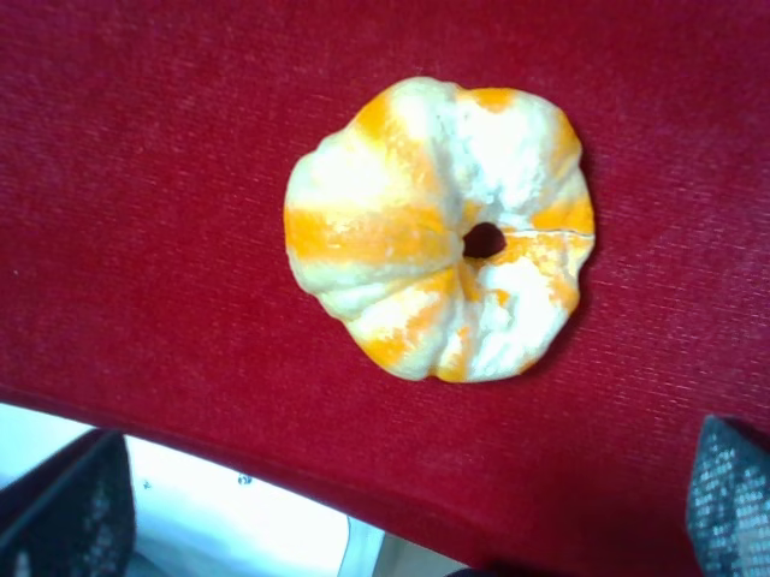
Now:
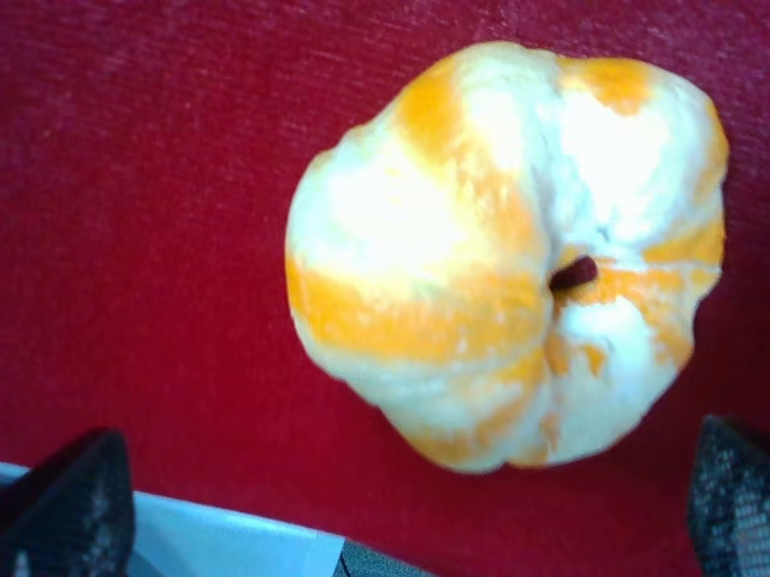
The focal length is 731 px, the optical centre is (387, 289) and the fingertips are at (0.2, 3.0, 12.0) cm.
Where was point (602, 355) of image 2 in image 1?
[507, 294]
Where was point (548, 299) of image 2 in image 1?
[455, 235]
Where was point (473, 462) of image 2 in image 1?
[409, 359]
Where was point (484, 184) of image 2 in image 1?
[402, 148]
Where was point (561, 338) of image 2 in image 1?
[478, 283]
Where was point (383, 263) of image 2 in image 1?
[339, 197]
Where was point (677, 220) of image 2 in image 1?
[544, 189]
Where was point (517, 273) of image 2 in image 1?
[426, 205]
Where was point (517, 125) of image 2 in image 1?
[424, 114]
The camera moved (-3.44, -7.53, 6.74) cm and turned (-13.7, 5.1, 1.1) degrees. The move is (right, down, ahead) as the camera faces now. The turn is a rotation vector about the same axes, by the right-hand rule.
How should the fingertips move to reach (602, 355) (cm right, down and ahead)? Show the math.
Match in image 1: (507, 294)
Lens distortion: small
Without the rotation = (507, 294) rotated by (13.7, -5.1, -1.1) degrees = (441, 115)
Shift in y = 115 - 355 = -240 px
Pixels from centre = 115 - 289 = -174 px
Depth = (focal length · move down - pixels from centre · move ahead) / shift = (731 · (-7.53) - (-174) · 6.74) / (-240) = (-5504.43 - (-1172.76)) / (-240) = -4331.67 / (-240) = 18.0 cm
Right of the camera = (x - centre x) · depth / focal length = (602 - 387) · 18.0 / 731 = 5.3 cm
Down from the camera = (y - centre y) · depth / focal length = (355 - 289) · 18.0 / 731 = 1.6 cm
From the fingertips = (right, down, depth) - fingertips = (5.3, 1.6, 18.0) - (0.2, 3.0, 12.0) = (5.1, -1.4, 6.0) cm
Between the fingers? no
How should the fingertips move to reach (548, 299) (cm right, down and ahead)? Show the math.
Match in image 1: (455, 235)
Lens distortion: small
Without the rotation = (455, 235) rotated by (13.7, -5.1, -1.1) degrees = (388, 52)
Shift in y = 52 - 299 = -247 px
Pixels from centre = 52 - 289 = -237 px
Depth = (focal length · move down - pixels from centre · move ahead) / shift = (731 · (-7.53) - (-237) · 6.74) / (-247) = (-5504.43 - (-1597.38)) / (-247) = -3907.05 / (-247) = 15.8 cm
Right of the camera = (x - centre x) · depth / focal length = (548 - 387) · 15.8 / 731 = 3.5 cm
Down from the camera = (y - centre y) · depth / focal length = (299 - 289) · 15.8 / 731 = 0.2 cm
From the fingertips = (right, down, depth) - fingertips = (3.5, 0.2, 15.8) - (0.2, 3.0, 12.0) = (3.3, -2.8, 3.8) cm
Between the fingers? no
